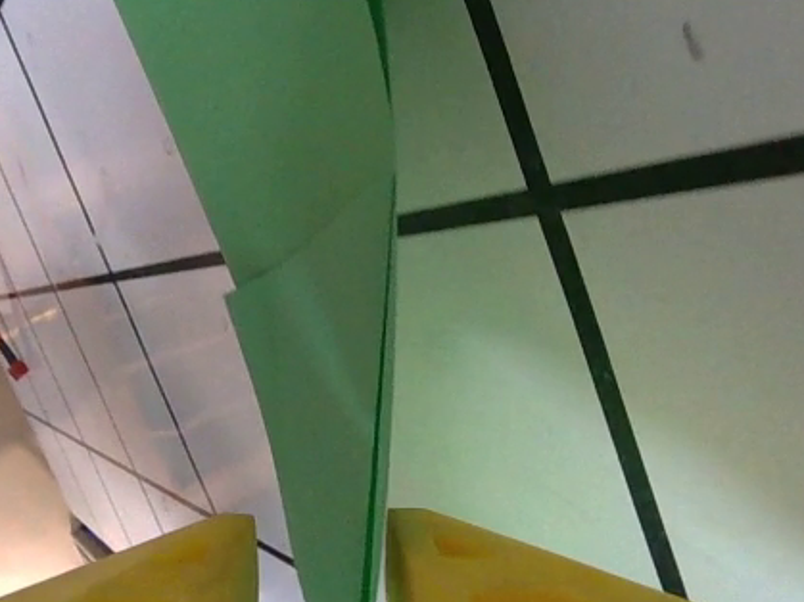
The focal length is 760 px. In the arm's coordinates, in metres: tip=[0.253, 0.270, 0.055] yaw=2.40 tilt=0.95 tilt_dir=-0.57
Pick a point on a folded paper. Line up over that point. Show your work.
Folded paper: pixel (304, 129)
Spot straight below the gripper: (547, 400)
Error right in the picture ~ -0.056 m
Error up in the picture ~ 0.025 m
Picture right, in the arm's axes = (cos(yaw), sin(yaw)) = (cos(2.40), sin(2.40)) = (-0.737, 0.675)
Picture up, in the arm's axes = (-sin(yaw), cos(yaw)) = (-0.675, -0.737)
Move = error right * picture right + error up * picture up = -0.056 * (-0.737, 0.675) + 0.025 * (-0.675, -0.737) = (0.024, -0.056) m
Target = tip + move = (0.253, 0.270) + (0.024, -0.056) = (0.277, 0.214) m
Distance to move = sqrt(0.024**2 + (-0.056)**2) = 0.061 m
Already lined up (within 0.02 m)? 0.061 >= 0.02, so no
